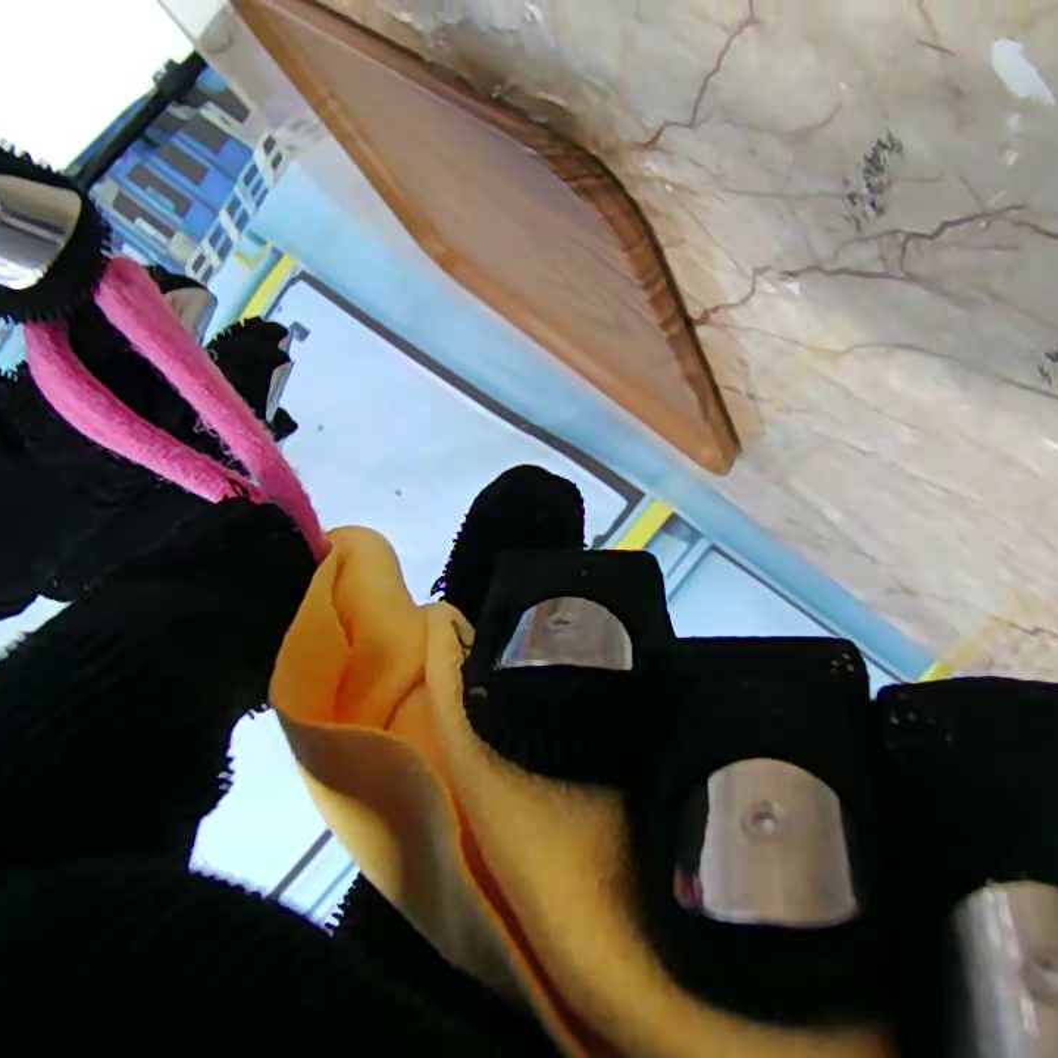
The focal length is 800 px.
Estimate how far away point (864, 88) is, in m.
0.153
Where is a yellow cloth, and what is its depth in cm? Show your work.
Pixel: (484, 842)
Endpoints: (447, 958), (612, 791)
Size in pixels = √((612 - 447)² + (958 - 791)²) = 235 px
True size ≈ 2.0 cm
Distance = focal length · true size / size in pixels = 800 · 2.0 / 235 = 6.8 cm
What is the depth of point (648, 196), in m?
0.261
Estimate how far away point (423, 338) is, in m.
0.744
